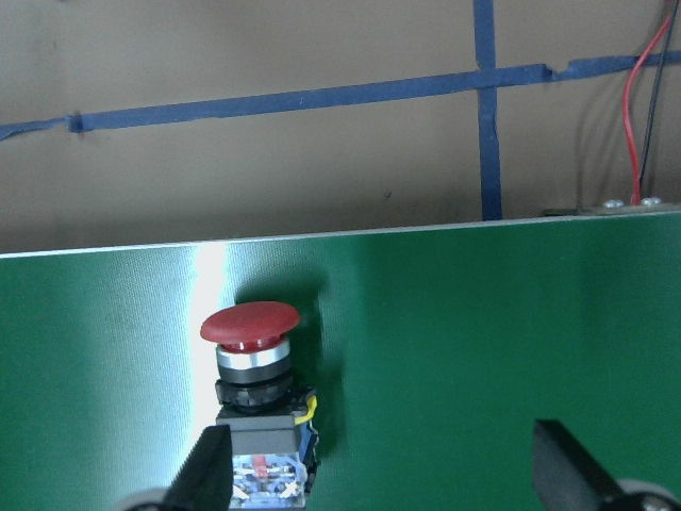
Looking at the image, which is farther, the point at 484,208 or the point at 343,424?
the point at 484,208

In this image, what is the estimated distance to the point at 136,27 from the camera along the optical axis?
11.16 inches

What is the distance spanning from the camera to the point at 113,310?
0.225 m

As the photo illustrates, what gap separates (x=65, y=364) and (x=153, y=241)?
0.088 m

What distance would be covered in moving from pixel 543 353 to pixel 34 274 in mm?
228

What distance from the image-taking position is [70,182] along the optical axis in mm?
296

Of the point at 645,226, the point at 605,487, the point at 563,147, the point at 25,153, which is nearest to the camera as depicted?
the point at 605,487

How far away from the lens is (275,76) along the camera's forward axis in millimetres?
276

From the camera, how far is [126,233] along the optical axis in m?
0.295

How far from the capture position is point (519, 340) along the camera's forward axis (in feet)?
0.667

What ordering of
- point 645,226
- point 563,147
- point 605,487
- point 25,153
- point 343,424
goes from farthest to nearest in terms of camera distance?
point 25,153, point 563,147, point 343,424, point 645,226, point 605,487

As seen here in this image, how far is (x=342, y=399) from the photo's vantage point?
0.215 meters

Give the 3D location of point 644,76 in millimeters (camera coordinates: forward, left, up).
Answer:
(253, -155, 92)

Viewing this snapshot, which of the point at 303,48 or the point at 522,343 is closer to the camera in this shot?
the point at 522,343

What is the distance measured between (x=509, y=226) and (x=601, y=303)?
48 millimetres

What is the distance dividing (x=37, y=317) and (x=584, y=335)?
24.2cm

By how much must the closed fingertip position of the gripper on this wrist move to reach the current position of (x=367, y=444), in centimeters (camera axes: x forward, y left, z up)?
(5.4, 0.1, -2.4)

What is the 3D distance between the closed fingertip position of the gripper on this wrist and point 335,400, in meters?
0.057

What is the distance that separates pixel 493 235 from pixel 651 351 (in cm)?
7.8

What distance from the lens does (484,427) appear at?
20.8 centimetres

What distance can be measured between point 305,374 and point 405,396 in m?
0.044

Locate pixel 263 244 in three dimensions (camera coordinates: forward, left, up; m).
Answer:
(0.212, 0.034, 0.005)

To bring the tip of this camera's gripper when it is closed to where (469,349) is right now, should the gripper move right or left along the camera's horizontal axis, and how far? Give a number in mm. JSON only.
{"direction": "right", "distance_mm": 41}

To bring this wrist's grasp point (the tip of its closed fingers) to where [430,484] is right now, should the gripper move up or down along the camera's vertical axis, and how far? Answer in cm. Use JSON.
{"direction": "down", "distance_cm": 4.1}

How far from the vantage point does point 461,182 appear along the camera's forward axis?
268mm

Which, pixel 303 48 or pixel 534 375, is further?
pixel 303 48

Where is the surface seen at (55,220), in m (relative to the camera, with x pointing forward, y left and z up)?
(0.300, 0.174, 0.021)
